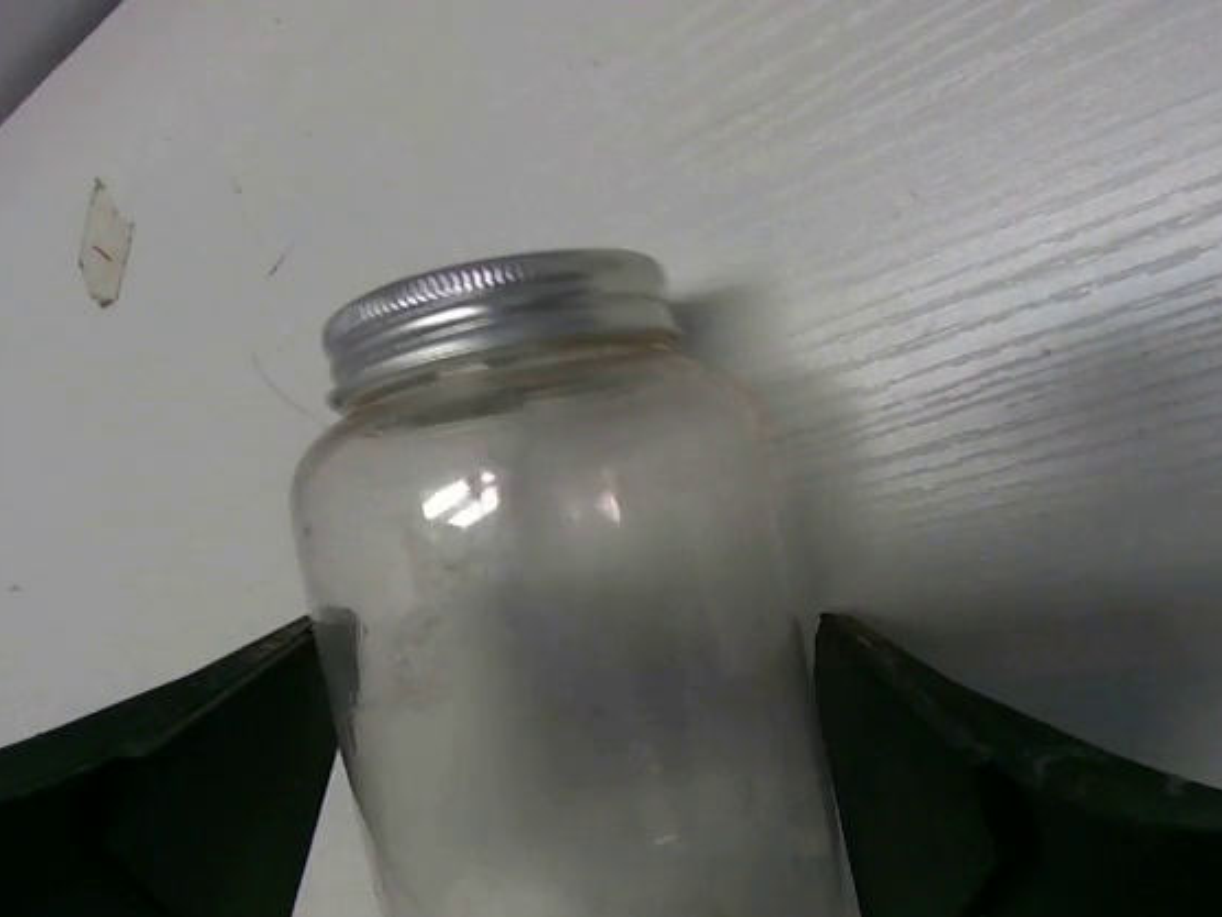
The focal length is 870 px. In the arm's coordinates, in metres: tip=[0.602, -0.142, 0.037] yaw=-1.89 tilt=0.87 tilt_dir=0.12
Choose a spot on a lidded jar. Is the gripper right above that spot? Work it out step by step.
Lidded jar: pixel (563, 616)
Spot straight below the gripper: (581, 633)
Error right in the picture ≈ 0.016 m, after correcting for the viewing angle (in raw pixels, the point is left of the landing spot)
Error up in the picture ≈ 0.010 m
Picture right, in the arm's axes = (cos(yaw), sin(yaw)) = (cos(-1.89), sin(-1.89)) = (-0.314, -0.949)
Picture up, in the arm's axes = (-sin(yaw), cos(yaw)) = (0.949, -0.314)
Move = error right × picture right + error up × picture up = 0.016 × (-0.314, -0.949) + 0.010 × (0.949, -0.314) = (0.004, -0.018) m
Target = tip + move = (0.602, -0.142) + (0.004, -0.018) = (0.606, -0.160) m
Distance to move = √(0.004² + (-0.018)²) = 0.018 m
Lined up (within 0.02 m)? 0.018 < 0.02, so yes
